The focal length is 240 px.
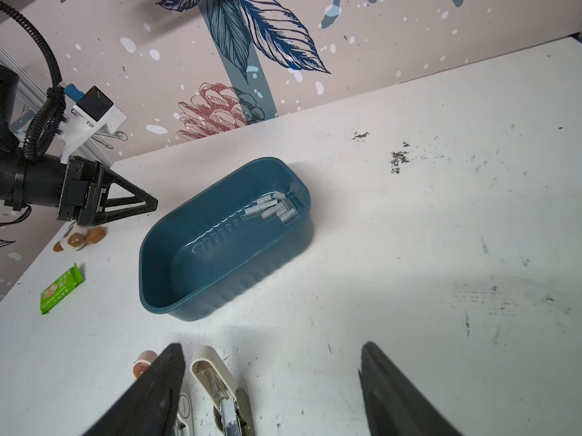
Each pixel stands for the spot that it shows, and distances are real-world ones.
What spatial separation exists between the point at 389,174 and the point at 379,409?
33.5 cm

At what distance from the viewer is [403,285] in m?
0.275

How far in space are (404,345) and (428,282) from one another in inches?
2.66

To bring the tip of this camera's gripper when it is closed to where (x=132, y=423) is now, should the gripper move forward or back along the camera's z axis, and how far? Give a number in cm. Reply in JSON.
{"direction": "back", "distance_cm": 3.6}

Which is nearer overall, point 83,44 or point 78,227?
point 78,227

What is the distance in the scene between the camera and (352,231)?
33.4 centimetres

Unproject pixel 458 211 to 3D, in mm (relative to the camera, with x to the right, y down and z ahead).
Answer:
(197, -8, 308)

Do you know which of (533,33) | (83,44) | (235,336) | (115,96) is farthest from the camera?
(115,96)

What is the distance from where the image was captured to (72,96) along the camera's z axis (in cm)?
25.8

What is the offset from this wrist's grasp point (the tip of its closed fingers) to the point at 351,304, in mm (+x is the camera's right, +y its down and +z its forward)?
(75, 40, 183)

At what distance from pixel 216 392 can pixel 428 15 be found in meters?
0.634

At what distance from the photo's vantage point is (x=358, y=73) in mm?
537

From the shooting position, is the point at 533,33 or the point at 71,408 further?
the point at 533,33

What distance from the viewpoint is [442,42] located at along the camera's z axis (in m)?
0.485

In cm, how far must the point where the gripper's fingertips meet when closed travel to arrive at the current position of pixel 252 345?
21.0

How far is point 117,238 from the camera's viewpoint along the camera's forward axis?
49.5cm

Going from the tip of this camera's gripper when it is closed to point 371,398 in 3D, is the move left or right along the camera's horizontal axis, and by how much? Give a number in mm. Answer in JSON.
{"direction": "right", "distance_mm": 36}

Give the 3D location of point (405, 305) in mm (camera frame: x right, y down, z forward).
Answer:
(115, 84, 263)

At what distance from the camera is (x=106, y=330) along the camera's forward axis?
356mm

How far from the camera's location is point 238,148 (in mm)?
562

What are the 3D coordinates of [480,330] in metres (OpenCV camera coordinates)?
(0.167, 0.093, 0.234)

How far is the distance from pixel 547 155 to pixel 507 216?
0.101 metres

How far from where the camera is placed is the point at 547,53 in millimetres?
427

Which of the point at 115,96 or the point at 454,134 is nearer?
the point at 454,134

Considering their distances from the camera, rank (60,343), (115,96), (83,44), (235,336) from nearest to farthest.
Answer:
1. (235,336)
2. (60,343)
3. (83,44)
4. (115,96)

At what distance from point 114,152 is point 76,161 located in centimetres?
62.5

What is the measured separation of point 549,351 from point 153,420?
11.30 inches
